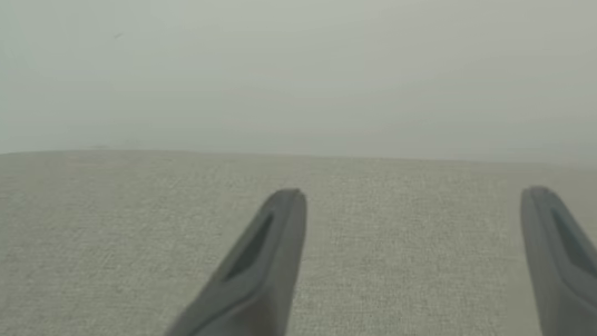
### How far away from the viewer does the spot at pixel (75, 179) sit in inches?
18.6

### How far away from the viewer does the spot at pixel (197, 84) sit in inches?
27.4

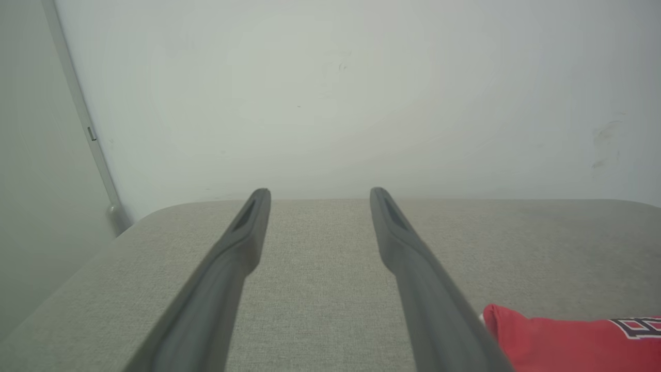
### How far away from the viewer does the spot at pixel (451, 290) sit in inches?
2.4

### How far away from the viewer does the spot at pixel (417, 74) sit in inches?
23.6

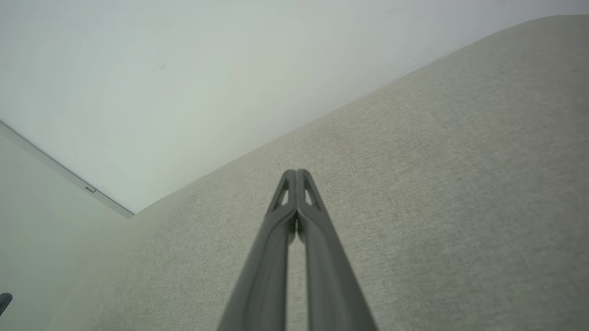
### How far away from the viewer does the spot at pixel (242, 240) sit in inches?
10.8

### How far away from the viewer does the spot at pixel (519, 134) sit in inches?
7.4

